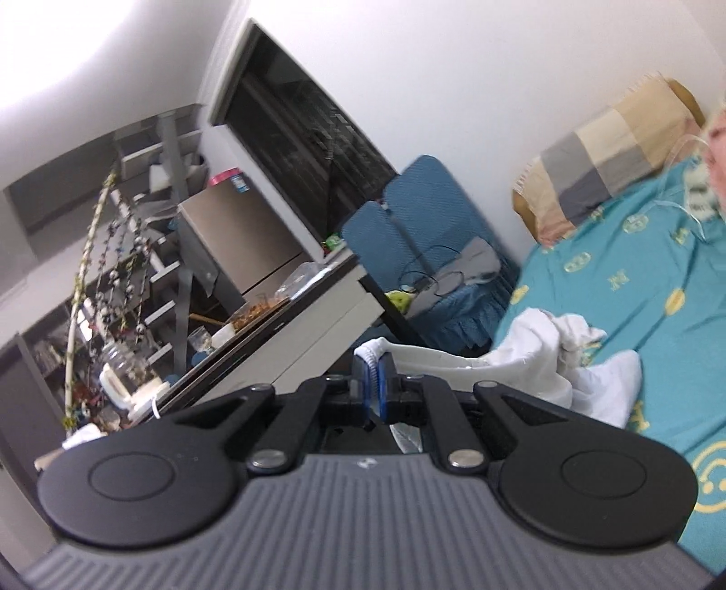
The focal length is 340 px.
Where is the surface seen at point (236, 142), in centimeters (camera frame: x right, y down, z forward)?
(-97.8, -103.7, 221.0)

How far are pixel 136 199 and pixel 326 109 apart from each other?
166.5 cm

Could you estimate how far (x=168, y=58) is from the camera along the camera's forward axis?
60.00 inches

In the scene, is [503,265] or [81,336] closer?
[503,265]

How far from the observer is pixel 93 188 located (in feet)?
6.30

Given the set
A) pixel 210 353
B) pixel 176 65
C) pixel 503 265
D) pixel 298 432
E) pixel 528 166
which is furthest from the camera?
pixel 176 65

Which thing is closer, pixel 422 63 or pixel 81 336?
pixel 422 63

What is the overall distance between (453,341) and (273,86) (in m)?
1.83

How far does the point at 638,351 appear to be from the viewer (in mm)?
363

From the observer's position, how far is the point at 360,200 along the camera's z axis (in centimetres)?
186.5

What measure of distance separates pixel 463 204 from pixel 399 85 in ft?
1.98

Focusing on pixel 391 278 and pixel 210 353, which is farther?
pixel 391 278

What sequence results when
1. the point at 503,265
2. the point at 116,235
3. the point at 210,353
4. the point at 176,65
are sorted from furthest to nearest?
the point at 116,235
the point at 176,65
the point at 503,265
the point at 210,353

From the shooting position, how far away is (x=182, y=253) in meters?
2.25

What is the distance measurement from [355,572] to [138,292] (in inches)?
99.68

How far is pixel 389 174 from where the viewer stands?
64.24 inches

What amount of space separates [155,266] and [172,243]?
22.7cm

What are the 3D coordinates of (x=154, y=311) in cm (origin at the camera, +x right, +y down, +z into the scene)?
(-151.3, 20.3, 204.7)

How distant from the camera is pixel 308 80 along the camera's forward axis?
163.5 cm

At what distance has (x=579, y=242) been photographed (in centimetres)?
78.0

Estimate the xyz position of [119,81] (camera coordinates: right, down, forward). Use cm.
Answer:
(-153.7, -123.8, 136.8)

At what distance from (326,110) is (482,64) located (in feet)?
2.97

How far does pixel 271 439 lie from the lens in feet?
0.21
